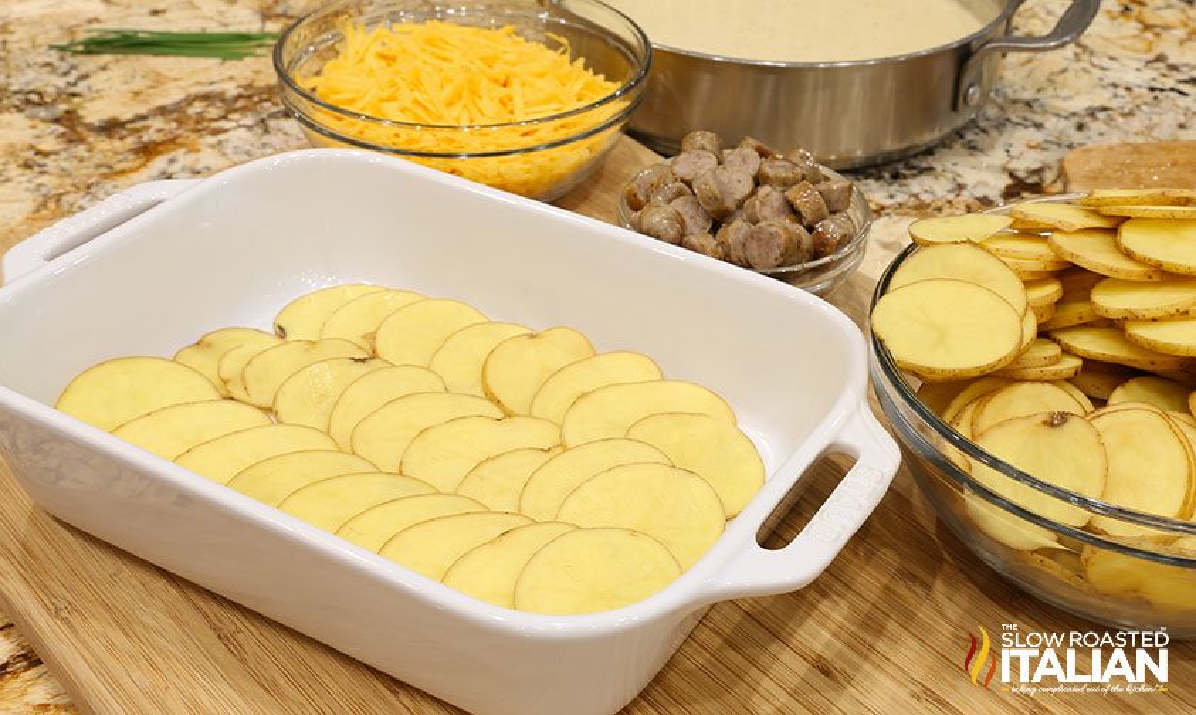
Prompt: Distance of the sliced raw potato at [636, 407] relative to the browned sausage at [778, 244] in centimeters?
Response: roughly 12.2 centimetres

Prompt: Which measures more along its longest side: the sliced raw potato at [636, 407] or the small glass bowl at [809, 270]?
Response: The small glass bowl, by longest dimension.

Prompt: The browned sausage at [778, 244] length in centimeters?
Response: I'd say 3.3 centimetres.

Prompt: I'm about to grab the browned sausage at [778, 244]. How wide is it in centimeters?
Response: Looks like 2.2 centimetres.

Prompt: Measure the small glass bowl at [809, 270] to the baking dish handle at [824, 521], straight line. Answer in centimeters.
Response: My estimate is 23.3 centimetres.

